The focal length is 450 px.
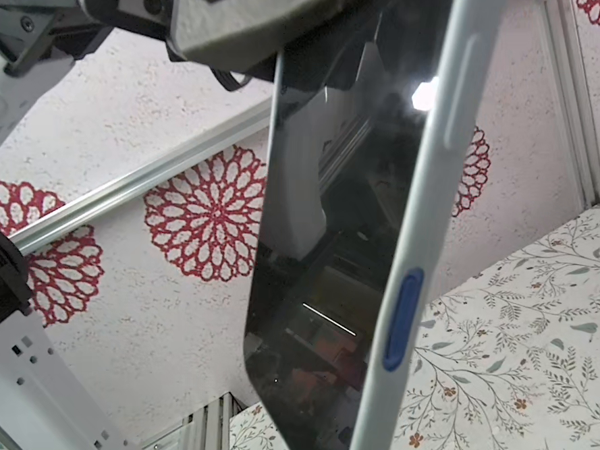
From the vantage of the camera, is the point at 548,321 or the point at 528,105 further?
the point at 528,105

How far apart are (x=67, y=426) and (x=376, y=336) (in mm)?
399

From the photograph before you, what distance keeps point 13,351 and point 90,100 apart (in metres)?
0.379

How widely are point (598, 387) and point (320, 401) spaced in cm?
47.4

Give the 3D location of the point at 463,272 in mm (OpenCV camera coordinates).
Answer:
(303, 82, 798)

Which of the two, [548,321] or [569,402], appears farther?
[548,321]

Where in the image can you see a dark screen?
(332,269)

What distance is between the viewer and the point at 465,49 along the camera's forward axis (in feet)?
0.247

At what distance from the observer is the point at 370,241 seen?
0.095m

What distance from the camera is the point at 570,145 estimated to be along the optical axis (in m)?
0.760

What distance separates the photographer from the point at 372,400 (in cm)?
9.2

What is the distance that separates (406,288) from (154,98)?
2.108ft

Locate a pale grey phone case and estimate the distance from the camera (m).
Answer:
(440, 158), 0.080 m

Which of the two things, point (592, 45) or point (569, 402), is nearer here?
point (569, 402)

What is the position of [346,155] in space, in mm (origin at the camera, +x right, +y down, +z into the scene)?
(12, -15, 107)

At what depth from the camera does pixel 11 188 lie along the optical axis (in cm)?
67.4

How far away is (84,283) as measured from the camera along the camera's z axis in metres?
0.719

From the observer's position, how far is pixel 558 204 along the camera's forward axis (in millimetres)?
790

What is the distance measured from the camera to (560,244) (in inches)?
26.81
